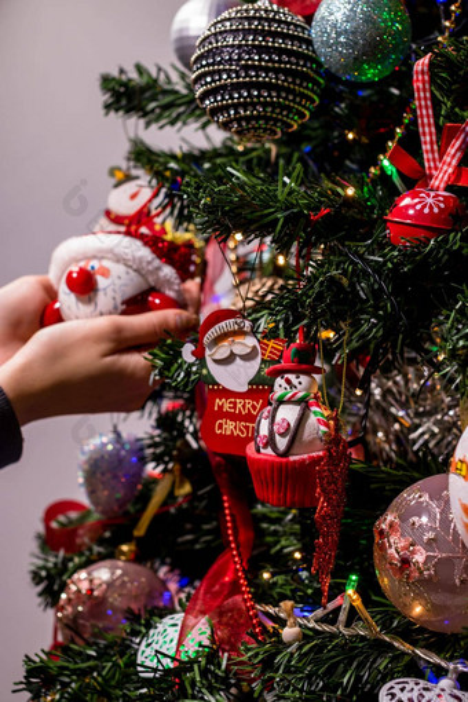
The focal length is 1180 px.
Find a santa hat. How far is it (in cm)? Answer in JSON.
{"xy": [131, 255], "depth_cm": 70.1}
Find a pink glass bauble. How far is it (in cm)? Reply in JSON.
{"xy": [108, 599], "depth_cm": 73.6}
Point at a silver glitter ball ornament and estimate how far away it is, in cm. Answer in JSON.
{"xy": [110, 471], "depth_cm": 80.5}
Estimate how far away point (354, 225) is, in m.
0.59
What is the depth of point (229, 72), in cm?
60.3
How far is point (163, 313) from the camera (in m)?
0.70
